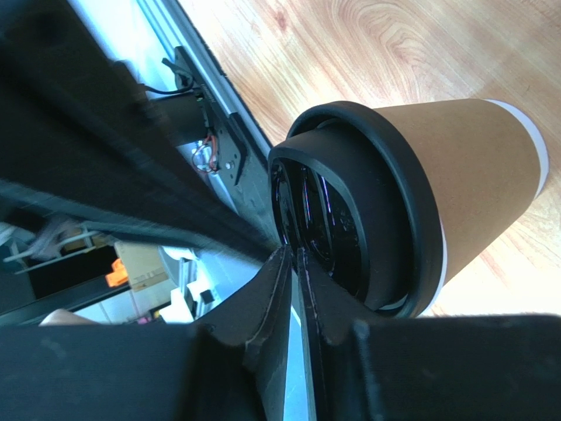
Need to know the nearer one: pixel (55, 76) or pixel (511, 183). That would be pixel (55, 76).
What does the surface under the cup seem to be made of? Wood, or a wood-look laminate
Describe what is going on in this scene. A disposable cup with a brown sleeve and a black lid is on a light wood-grain surface, with the black gripper close to its lid. Beyond the edge of the surface is a cluttered background with cables, a pale blue area and a small orange object.
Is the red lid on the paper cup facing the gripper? The lid facing the gripper is black, not red.
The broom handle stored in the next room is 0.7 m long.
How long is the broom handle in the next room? 0.7 m
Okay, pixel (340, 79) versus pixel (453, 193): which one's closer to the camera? Pixel (453, 193) is closer.
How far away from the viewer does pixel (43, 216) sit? Its depth is about 0.158m.
